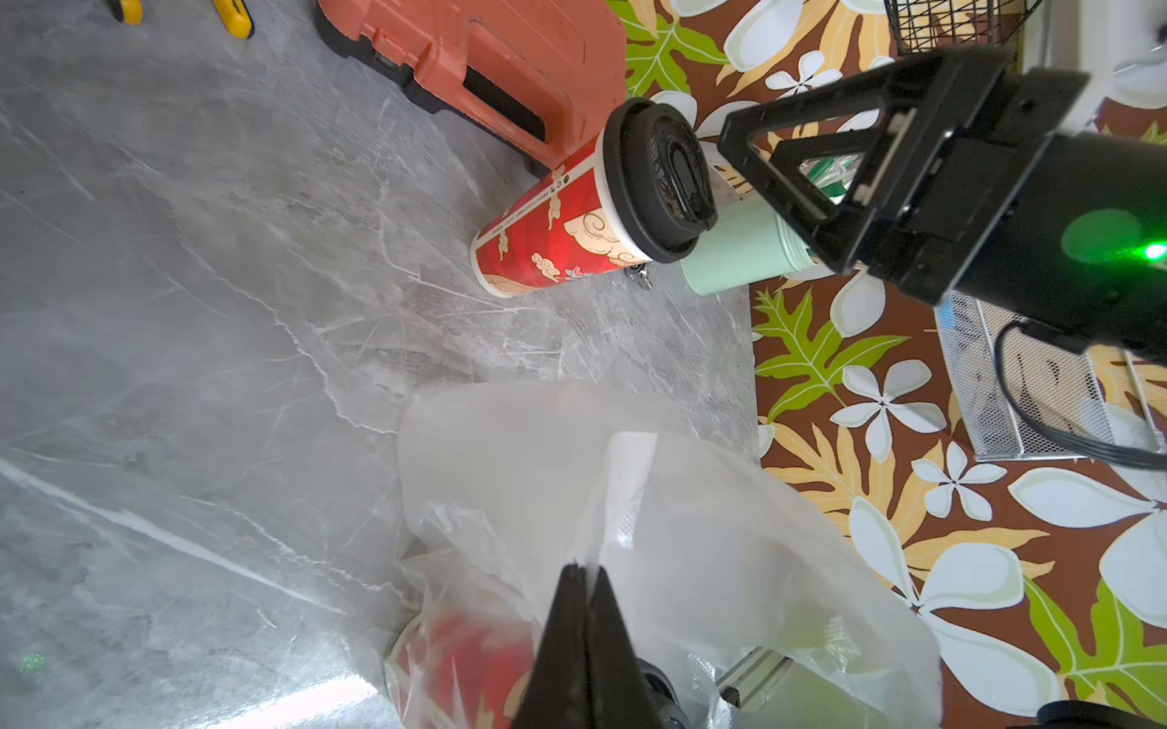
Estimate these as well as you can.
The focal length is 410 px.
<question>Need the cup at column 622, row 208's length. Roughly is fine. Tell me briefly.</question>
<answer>The length of the cup at column 622, row 208 is about 6 inches.</answer>
